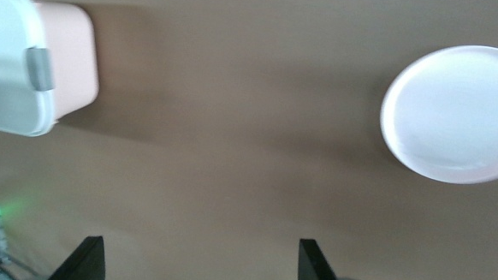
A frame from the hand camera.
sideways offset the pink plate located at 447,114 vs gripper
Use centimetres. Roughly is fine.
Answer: Right by 31 cm
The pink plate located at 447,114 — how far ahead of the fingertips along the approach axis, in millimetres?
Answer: 285 mm
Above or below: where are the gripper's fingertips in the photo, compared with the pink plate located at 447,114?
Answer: Below
